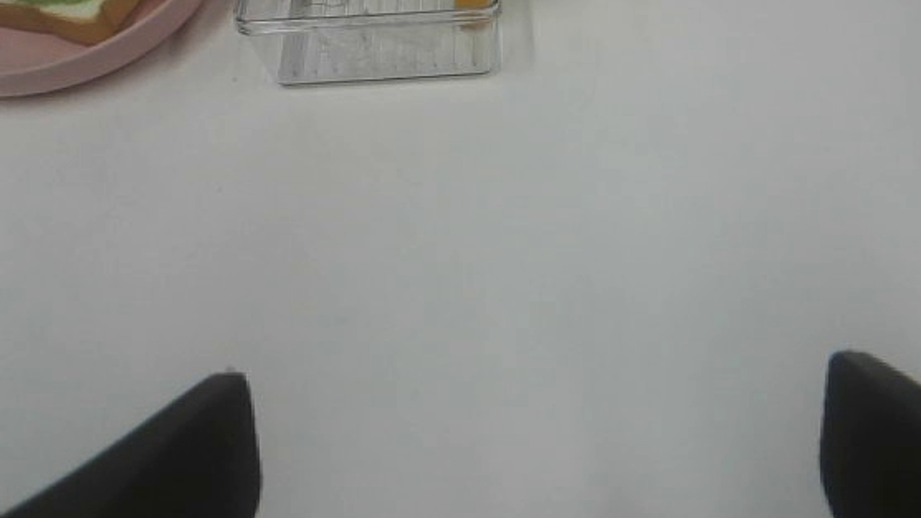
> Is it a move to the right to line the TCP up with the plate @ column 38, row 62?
nope
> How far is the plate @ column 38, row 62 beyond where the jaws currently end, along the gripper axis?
354mm
